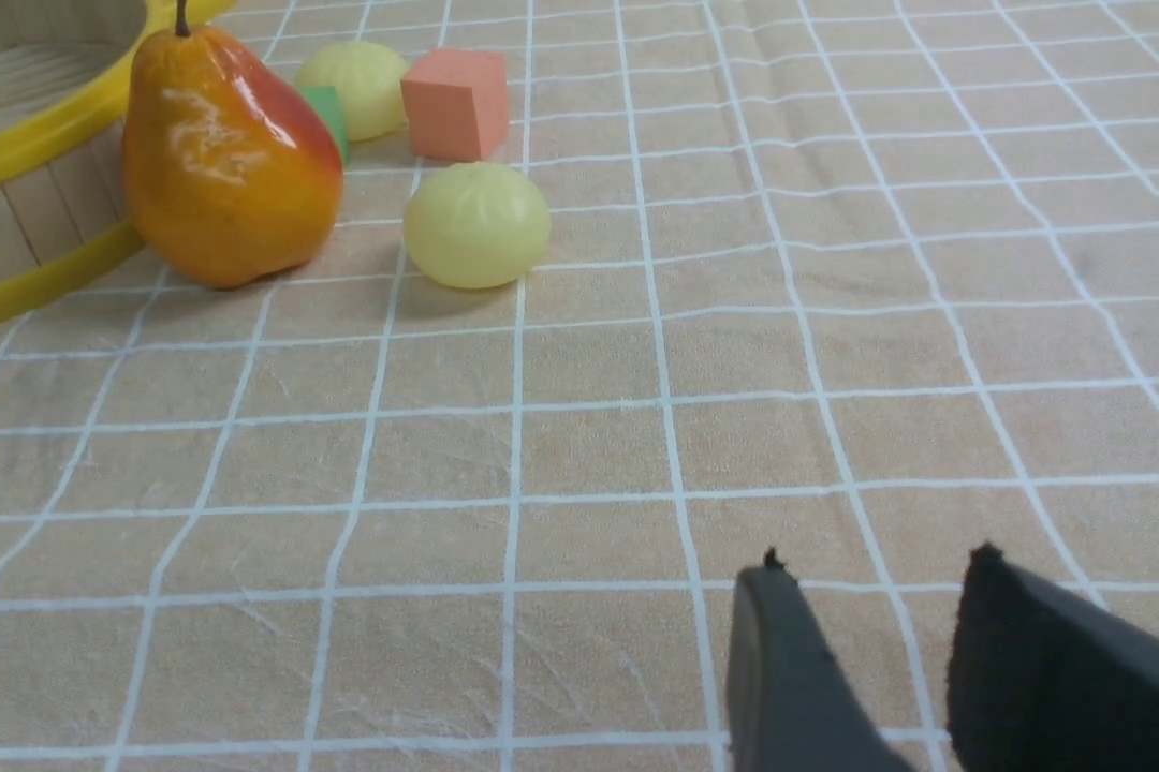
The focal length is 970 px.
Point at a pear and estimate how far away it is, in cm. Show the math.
Location: (232, 172)
Opposite edges: (130, 89), (320, 251)
Apparent span = sqrt((320 - 130)^2 + (251 - 89)^2) = 250 px
Physical span ≈ 8.9 cm
Distance from the camera = focal length * physical span / apparent span = 970 * 8.9 / 250 = 34.5 cm
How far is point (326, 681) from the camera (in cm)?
26.0
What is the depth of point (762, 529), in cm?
28.1
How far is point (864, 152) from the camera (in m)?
0.422
